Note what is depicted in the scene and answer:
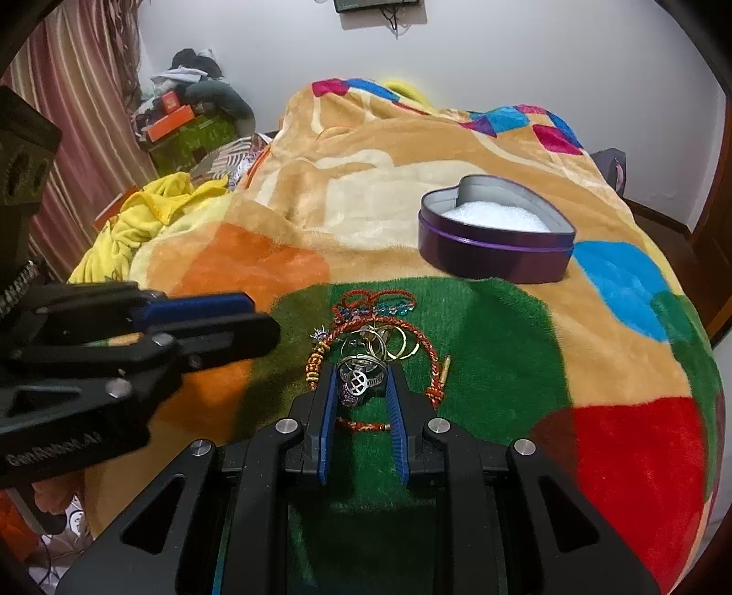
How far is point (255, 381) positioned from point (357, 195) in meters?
0.18

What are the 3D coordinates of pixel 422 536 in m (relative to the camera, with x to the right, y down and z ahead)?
(0.024, 0.083, 0.073)

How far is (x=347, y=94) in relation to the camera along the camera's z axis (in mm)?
507

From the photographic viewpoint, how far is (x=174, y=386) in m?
0.07

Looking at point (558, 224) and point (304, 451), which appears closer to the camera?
point (304, 451)

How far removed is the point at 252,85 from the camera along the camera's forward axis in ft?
4.05

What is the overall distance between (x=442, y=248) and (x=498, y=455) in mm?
116

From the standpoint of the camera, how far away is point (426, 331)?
5.35 inches

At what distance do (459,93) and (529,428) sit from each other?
1476 mm

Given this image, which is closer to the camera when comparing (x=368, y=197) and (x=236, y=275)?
(x=236, y=275)

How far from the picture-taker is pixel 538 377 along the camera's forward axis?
10.4 cm

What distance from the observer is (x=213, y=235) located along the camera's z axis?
0.19 meters

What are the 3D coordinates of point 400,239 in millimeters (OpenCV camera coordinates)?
(31, -44, 190)

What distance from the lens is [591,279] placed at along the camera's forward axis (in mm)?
137

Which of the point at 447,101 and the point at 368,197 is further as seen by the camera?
the point at 447,101

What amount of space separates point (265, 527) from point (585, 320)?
16.5cm

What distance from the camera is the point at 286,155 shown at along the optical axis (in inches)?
19.69

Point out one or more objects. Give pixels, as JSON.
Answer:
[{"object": "silver ring", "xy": [358, 378]}]
